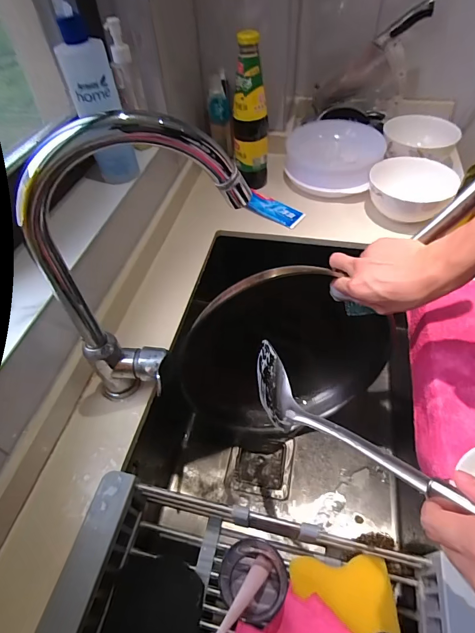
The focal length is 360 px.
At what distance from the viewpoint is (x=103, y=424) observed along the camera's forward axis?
0.475m

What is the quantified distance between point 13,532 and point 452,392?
0.548 meters

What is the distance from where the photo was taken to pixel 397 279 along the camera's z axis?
1.315 feet

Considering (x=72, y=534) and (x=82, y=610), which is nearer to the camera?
(x=82, y=610)

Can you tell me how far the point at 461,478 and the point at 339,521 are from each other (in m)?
0.406

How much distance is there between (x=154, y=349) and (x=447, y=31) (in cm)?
98.3

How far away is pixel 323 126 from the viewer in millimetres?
827

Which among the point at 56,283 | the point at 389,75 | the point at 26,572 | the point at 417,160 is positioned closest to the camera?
the point at 56,283

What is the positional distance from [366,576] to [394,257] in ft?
1.170

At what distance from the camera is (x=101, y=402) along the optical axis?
48.8 cm

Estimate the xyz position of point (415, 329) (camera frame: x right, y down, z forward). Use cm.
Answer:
(28.3, 2.1, 57.1)

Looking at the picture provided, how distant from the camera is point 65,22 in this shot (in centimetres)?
45.7

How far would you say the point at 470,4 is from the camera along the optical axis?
2.591ft

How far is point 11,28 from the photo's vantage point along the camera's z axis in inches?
25.90

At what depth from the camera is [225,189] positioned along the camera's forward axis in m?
0.315

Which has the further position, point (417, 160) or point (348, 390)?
point (417, 160)

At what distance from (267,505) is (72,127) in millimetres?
600

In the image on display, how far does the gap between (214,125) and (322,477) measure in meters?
0.775

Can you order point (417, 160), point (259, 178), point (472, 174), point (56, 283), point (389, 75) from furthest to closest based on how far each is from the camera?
1. point (389, 75)
2. point (259, 178)
3. point (417, 160)
4. point (472, 174)
5. point (56, 283)

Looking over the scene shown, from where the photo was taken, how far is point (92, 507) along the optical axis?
1.360 ft

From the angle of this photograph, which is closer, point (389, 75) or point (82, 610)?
point (82, 610)

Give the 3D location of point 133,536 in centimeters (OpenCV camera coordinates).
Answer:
(-12.8, 27.2, 44.4)

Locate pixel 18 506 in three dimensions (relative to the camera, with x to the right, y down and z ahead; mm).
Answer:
(-252, 218, 414)
